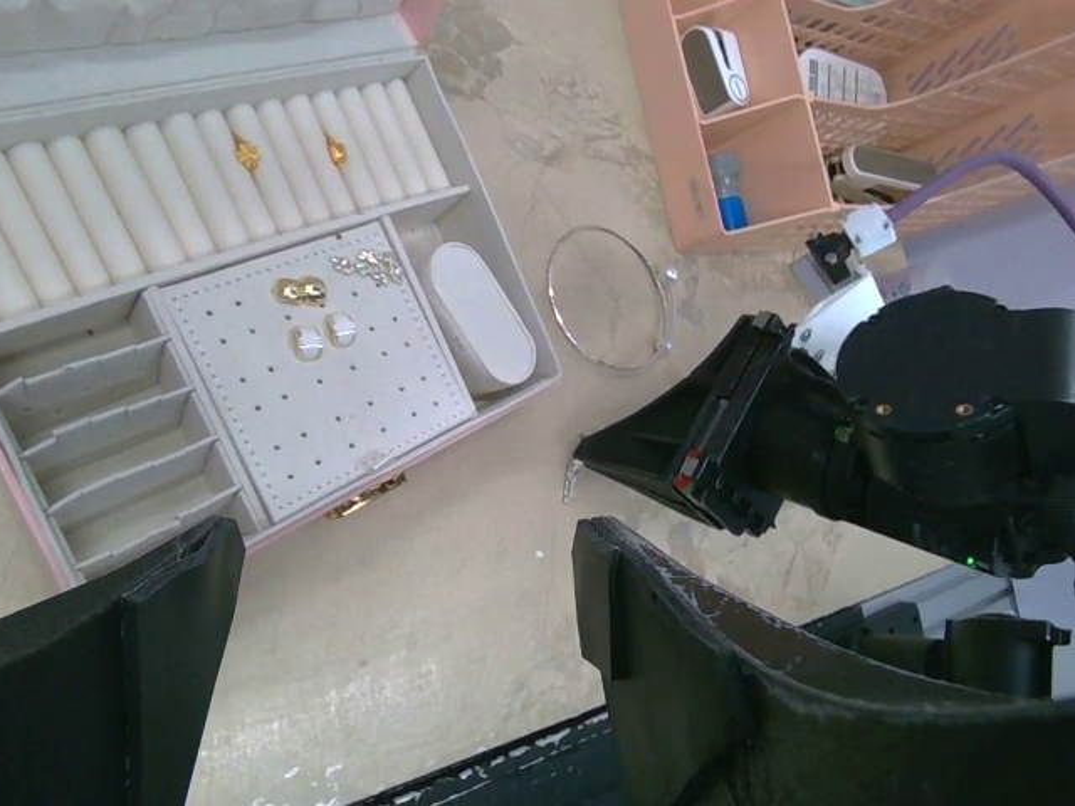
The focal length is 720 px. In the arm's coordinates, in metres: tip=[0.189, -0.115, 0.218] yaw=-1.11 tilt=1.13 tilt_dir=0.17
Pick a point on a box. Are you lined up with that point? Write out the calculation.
Box: at (138, 449)
Spot straight below the gripper: (191, 552)
Gap right in the picture ≈ -0.035 m
Gap up in the picture ≈ 0.035 m
Picture right, in the arm's axes = (cos(yaw), sin(yaw)) = (cos(-1.11), sin(-1.11)) = (0.445, -0.896)
Picture up, in the arm's axes = (-sin(yaw), cos(yaw)) = (0.896, 0.445)
Move = gap right × picture right + gap up × picture up = -0.035 × (0.445, -0.896) + 0.035 × (0.896, 0.445) = (0.016, 0.047) m
New position = tip + move = (0.189, -0.115) + (0.016, 0.047) = (0.205, -0.068) m
Length of the move = √(0.016² + 0.047²) = 0.050 m
Lined up (within 0.02 m)? 0.050 ≥ 0.02, so no
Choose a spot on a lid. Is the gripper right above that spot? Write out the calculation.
Lid: at (481, 314)
Spot straight below the gripper: (191, 552)
Gap right in the picture ≈ 0.099 m
Gap up in the picture ≈ 0.106 m
Picture right, in the arm's axes = (cos(yaw), sin(yaw)) = (cos(-1.11), sin(-1.11)) = (0.445, -0.896)
Picture up, in the arm's axes = (-sin(yaw), cos(yaw)) = (0.896, 0.445)
Move = gap right × picture right + gap up × picture up = 0.099 × (0.445, -0.896) + 0.106 × (0.896, 0.445) = (0.139, -0.042) m
New position = tip + move = (0.189, -0.115) + (0.139, -0.042) = (0.328, -0.157) m
Length of the move = √(0.139² + (-0.042)²) = 0.145 m
Lined up (within 0.02 m)? 0.145 ≥ 0.02, so no
